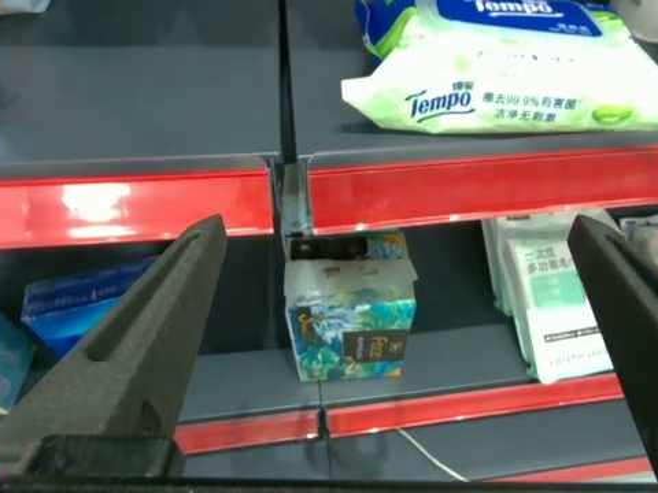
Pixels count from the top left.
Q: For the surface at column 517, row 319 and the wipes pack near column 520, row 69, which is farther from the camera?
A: The surface at column 517, row 319 is deeper.
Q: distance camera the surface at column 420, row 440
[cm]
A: I'd estimate 81.3 centimetres.
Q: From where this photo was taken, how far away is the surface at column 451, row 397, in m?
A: It's roughly 0.594 metres from the lens.
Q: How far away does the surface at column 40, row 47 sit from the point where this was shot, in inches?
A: 13.7 inches, roughly.
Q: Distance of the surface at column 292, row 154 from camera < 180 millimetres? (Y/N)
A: N.
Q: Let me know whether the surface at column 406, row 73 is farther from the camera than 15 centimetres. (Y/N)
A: Y.
